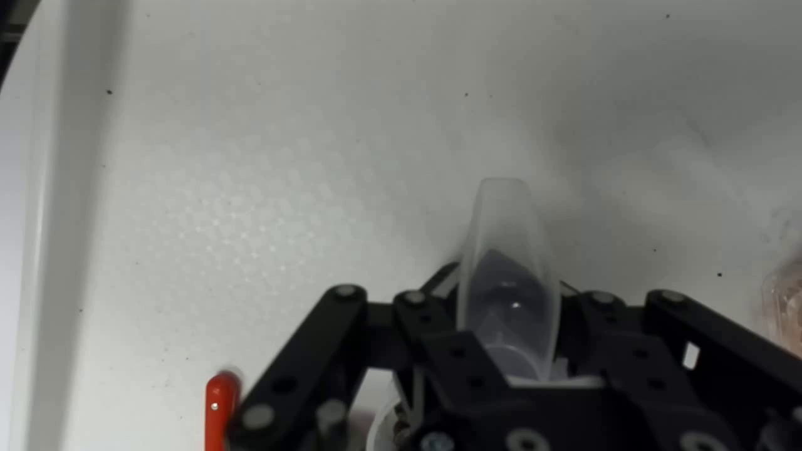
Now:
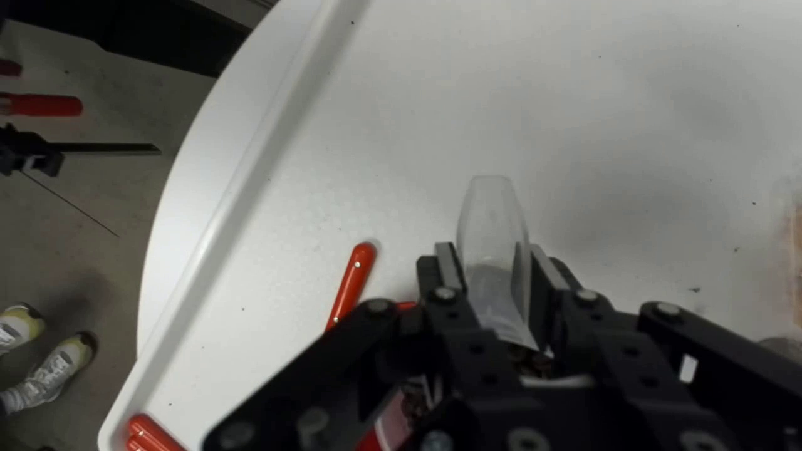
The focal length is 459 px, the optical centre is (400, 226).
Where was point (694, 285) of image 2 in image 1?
hidden
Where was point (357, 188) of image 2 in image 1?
[193, 309]
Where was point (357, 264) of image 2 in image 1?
[214, 406]
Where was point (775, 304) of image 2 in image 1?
hidden
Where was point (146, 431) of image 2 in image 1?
out of view
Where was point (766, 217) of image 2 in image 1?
[734, 293]
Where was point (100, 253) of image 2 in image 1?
hidden
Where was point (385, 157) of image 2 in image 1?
[216, 267]
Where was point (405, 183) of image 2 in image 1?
[251, 296]
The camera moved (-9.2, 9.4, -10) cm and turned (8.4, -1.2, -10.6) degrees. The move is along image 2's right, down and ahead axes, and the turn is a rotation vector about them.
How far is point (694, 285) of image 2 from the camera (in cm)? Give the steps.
Same point in image 1: hidden, so can't triangulate
Estimated depth ≈ 31.5 cm
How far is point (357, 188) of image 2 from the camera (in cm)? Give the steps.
Same point in image 1: (193, 309)
Lens distortion: small
Corrected for the turn = (193, 309) rotated by (-8.4, 1.2, 10.6) degrees = (180, 339)
Disparity in x = 180 - 357 = -177 px
Pixels from centre = 180 - 400 = -220 px
Depth = (focal length * move right - pixels from centre * move ahead) / disparity = (459 * (-9.2) - (-220) * (-10)) / (-177) = (-4222.8 - 2200) / (-177) = -6422.8 / (-177) = 36.3 cm
